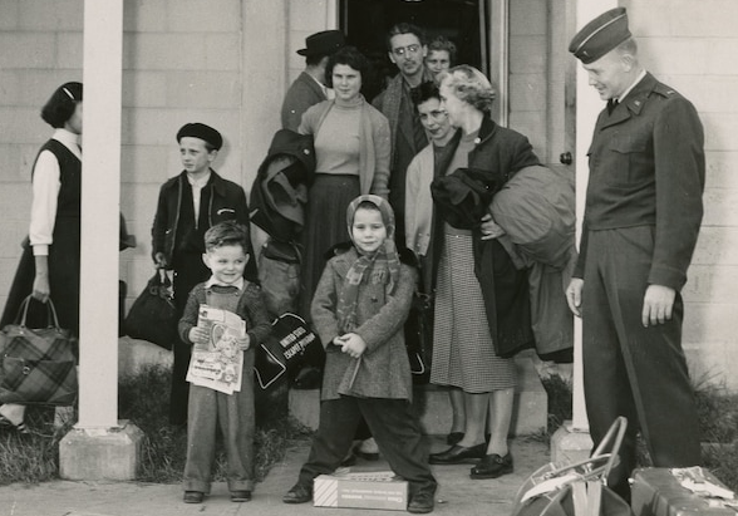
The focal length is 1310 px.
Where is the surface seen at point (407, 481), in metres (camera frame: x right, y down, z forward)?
(0.17, 1.01, 5.97)

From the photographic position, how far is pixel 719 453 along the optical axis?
21.6ft

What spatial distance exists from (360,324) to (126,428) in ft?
4.37

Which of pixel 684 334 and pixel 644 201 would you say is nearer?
pixel 644 201

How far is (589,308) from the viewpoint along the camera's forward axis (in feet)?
17.2

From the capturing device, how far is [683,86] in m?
8.04

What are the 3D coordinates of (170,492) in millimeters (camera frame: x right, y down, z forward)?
(-929, 1096, 6128)

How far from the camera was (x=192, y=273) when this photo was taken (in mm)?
7004

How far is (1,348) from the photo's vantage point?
669 cm

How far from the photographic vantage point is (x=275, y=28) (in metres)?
7.95

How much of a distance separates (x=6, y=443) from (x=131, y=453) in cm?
78

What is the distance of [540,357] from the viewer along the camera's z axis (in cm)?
665

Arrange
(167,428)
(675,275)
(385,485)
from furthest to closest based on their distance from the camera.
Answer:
(167,428) → (385,485) → (675,275)

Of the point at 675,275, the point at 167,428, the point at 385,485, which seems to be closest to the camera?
the point at 675,275

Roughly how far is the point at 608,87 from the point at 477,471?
2191mm

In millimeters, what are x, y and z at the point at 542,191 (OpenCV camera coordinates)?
(849, -325, 6437)

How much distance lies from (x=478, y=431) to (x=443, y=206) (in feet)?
4.04

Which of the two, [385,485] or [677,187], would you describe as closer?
[677,187]

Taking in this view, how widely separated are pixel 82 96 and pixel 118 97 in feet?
2.15

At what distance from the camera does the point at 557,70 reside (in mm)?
7934

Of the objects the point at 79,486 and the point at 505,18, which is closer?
the point at 79,486

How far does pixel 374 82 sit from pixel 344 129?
1.73 meters

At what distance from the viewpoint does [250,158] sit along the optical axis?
26.0 ft
